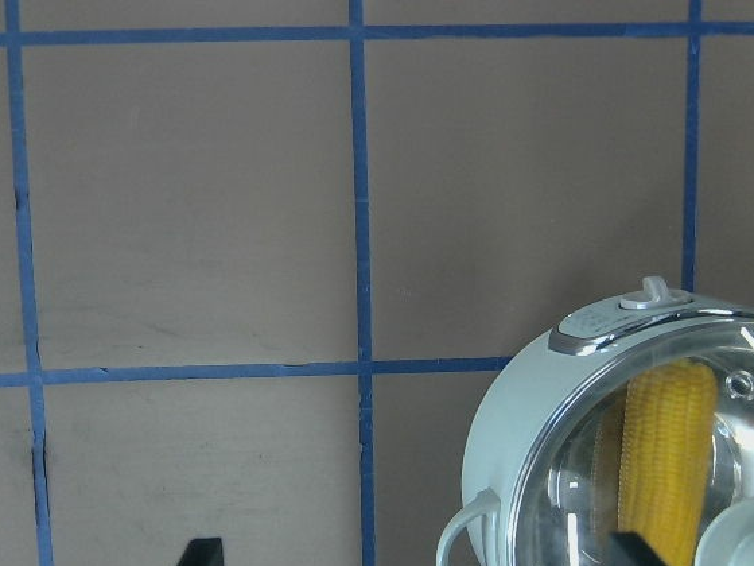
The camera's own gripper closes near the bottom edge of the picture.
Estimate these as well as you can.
How far is the corn located at (667, 450) beyond where the jaws currently end, along the gripper axis? Roughly is fine. Tell me briefly. -> About 211 mm.
The corn located at (667, 450) - right of the hand or not? -> yes
